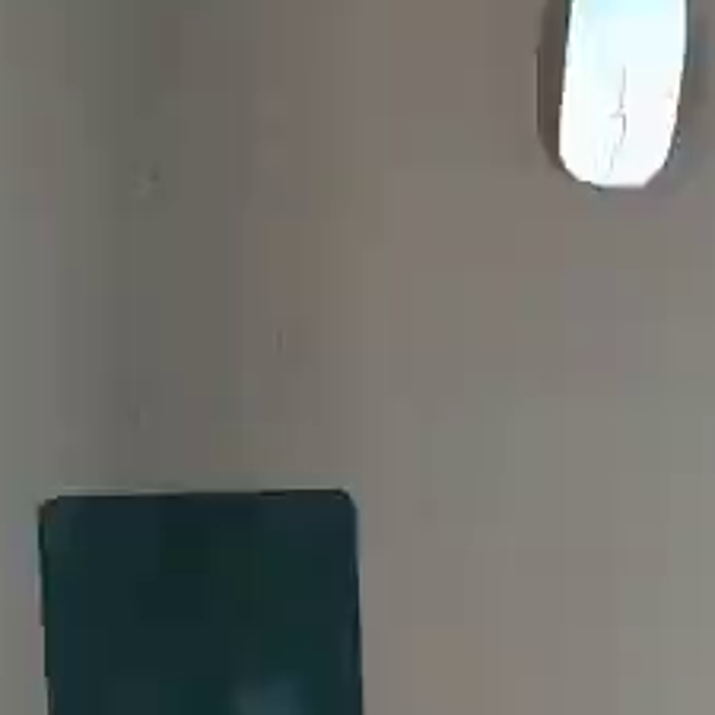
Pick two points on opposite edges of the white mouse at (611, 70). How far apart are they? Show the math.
Physical size ≈ 6.0 cm
Edge pixels: (562, 65), (682, 78)
Size in pixels = √((682 − 562)² + (78 − 65)²) = 121 px
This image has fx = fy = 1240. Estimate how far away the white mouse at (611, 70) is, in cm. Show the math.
Distance = focal length × physical size / size in pixels = 1240 × 6.0 / 121 = 61.5 cm
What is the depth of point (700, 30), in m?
0.617
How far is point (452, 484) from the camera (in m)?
0.634
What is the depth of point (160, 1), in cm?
60.6
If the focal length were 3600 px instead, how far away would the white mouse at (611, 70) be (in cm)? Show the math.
Distance = focal length × physical size / size in pixels = 3600 × 6.0 / 121 = 178.5 cm
